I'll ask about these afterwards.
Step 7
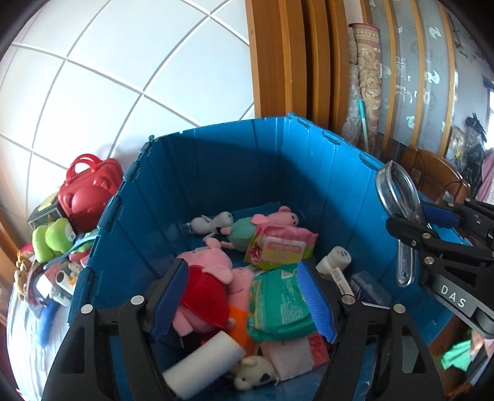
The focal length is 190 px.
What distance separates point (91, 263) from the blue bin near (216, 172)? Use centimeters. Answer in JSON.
{"answer_cm": 45.2}

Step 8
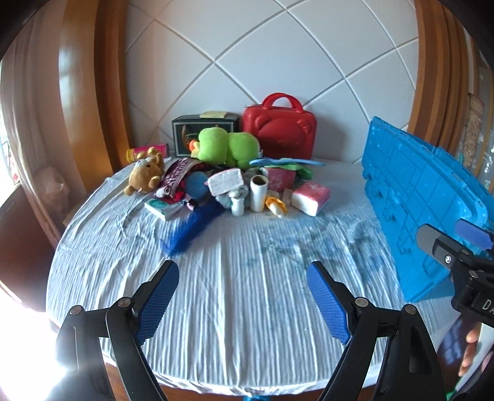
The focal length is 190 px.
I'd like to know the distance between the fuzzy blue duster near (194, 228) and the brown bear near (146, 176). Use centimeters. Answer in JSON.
{"answer_cm": 25.5}

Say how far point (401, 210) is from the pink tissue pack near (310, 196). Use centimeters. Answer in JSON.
{"answer_cm": 26.3}

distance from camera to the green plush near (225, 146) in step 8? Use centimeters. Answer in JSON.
{"answer_cm": 58.0}

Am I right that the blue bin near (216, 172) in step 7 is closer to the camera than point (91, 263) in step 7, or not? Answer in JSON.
{"answer": false}

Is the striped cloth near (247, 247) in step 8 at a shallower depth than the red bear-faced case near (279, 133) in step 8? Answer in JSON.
{"answer": true}

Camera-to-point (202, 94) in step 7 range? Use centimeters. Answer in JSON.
{"answer_cm": 65.1}

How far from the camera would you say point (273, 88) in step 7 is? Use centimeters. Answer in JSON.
{"answer_cm": 63.5}

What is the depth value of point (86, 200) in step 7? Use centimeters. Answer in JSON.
{"answer_cm": 51.5}

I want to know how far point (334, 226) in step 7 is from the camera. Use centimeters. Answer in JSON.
{"answer_cm": 36.9}

